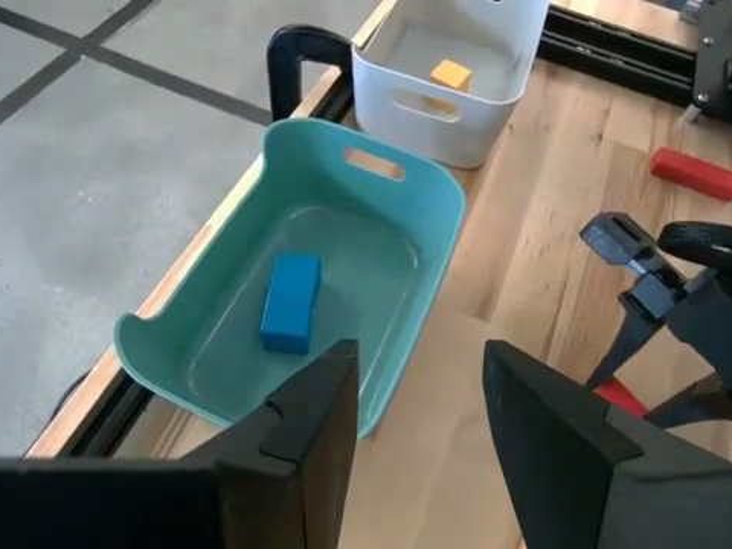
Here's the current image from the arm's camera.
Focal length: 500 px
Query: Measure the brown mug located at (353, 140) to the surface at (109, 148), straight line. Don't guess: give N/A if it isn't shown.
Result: N/A
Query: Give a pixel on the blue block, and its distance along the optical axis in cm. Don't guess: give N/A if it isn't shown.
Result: (290, 299), 31.7 cm
